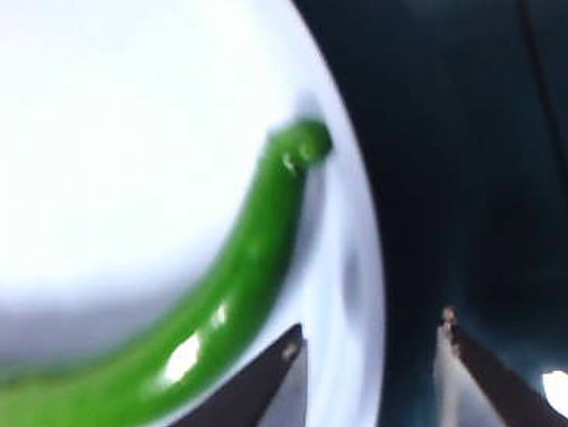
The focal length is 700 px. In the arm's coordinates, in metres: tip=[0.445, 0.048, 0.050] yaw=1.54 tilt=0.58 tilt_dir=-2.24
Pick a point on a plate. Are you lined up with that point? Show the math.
Plate: pixel (89, 53)
Going straight down, the gripper lands at: (435, 344)
Offset right in the image ≈ -0.089 m
Offset up in the image ≈ 0.064 m
Image right, in the arm's axes = (cos(yaw), sin(yaw)) = (cos(1.54), sin(1.54)) = (0.031, 1.000)
Image up, in the arm's axes = (-sin(yaw), cos(yaw)) = (-1.000, 0.031)
Move = offset right · image right + offset up · image up = -0.089 · (0.031, 1.000) + 0.064 · (-1.000, 0.031) = (-0.067, -0.087) m
Target = tip + move = (0.445, 0.048) + (-0.067, -0.087) = (0.378, -0.039) m
Length of the move = √((-0.067)² + (-0.087)²) = 0.110 m
Lined up (within 0.02 m)? 0.110 ≥ 0.02, so no
